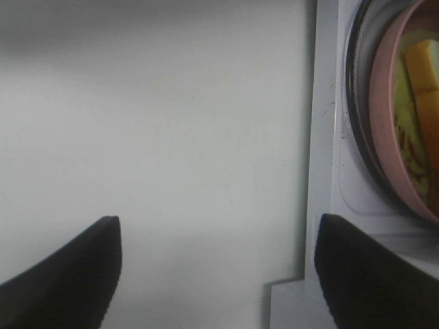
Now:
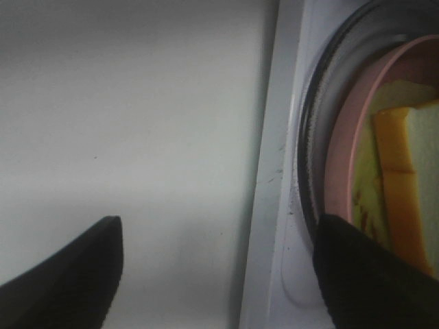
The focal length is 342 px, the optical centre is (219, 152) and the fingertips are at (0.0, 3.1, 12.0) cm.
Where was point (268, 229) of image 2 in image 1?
[325, 151]
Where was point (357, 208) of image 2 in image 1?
[396, 128]
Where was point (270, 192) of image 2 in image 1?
[325, 123]
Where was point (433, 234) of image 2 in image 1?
out of view
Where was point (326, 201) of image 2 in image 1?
[372, 126]
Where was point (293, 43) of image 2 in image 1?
[333, 6]
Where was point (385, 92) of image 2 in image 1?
[410, 37]
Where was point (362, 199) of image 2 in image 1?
[400, 120]
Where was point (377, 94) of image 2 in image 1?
[403, 39]
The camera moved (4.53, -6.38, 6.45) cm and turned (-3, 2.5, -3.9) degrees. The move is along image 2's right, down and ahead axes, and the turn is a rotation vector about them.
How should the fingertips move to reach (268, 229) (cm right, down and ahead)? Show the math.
Match in image 1: (325, 151)
Lens distortion: small
Corrected for the turn = (325, 151) rotated by (3, -2.5, 3.9) degrees = (309, 140)
Parallax in y = 140 − 229 = -89 px
Pixels from centre = 140 − 152 = -12 px
Depth = (focal length × move down − pixels from centre × move ahead) ÷ parallax = (342 × (-6.38) − (-12) × 6.45) ÷ (-89) = (-2181.96 − (-77.4)) ÷ (-89) = -2104.56 ÷ (-89) = 23.6 cm
Right of the camera = (x − centre x) × depth ÷ focal length = (268 − 219) × 23.6 ÷ 342 = 3.4 cm
Down from the camera = (y − centre y) × depth ÷ focal length = (229 − 152) × 23.6 ÷ 342 = 5.3 cm
From the fingertips = (right, down, depth) − fingertips = (3.4, 5.3, 23.6) − (0.0, 3.1, 12.0) = (3.4, 2.2, 11.6) cm
If I closed now, would that point be between the fingertips? no
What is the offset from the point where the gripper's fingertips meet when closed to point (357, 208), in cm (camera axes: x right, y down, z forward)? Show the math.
Match in image 1: (396, 128)
Lens distortion: small
Corrected for the turn = (396, 128) rotated by (3, -2.5, 3.9) degrees = (380, 122)
Parallax in y = 122 − 208 = -86 px
Pixels from centre = 122 − 152 = -30 px
Depth = (focal length × move down − pixels from centre × move ahead) ÷ parallax = (342 × (-6.38) − (-30) × 6.45) ÷ (-86) = (-2181.96 − (-193.5)) ÷ (-86) = -1988.46 ÷ (-86) = 23.1 cm
Right of the camera = (x − centre x) × depth ÷ focal length = (357 − 219) × 23.1 ÷ 342 = 9.3 cm
Down from the camera = (y − centre y) × depth ÷ focal length = (208 − 152) × 23.1 ÷ 342 = 3.8 cm
From the fingertips = (right, down, depth) − fingertips = (9.3, 3.8, 23.1) − (0.0, 3.1, 12.0) = (9.3, 0.7, 11.1) cm
If I closed now, would that point be between the fingertips? no
